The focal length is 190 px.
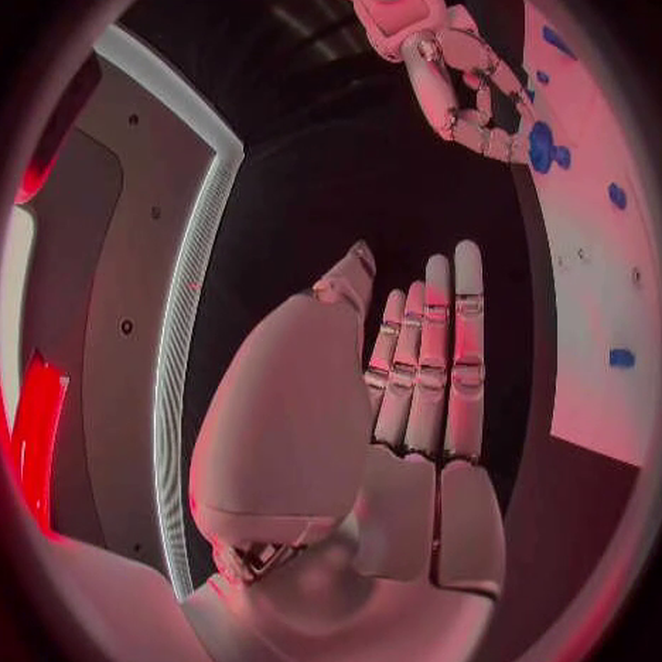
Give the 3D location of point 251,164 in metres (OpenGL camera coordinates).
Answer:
(-0.586, 0.966, -1.126)

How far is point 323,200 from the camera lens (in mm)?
683

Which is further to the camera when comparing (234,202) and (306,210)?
(234,202)

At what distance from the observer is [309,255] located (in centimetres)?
66.4

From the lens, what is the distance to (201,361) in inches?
38.44

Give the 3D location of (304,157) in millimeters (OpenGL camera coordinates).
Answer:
(-134, 693, -806)

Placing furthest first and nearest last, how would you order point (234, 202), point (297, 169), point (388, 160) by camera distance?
point (234, 202)
point (297, 169)
point (388, 160)

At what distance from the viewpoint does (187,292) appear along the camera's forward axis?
3.442ft

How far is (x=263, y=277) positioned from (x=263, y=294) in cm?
6.5

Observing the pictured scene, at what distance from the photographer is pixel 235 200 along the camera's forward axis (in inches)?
43.97

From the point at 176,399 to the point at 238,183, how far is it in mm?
1314

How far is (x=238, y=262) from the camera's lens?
0.912 meters

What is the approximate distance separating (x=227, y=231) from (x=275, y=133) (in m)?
0.665

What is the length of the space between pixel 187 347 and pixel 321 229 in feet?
3.601

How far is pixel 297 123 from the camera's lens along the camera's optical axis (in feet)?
3.024

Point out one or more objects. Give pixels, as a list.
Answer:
- blue gear (541,144)

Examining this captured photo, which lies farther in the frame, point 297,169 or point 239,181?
point 239,181

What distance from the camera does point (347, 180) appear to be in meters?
0.638
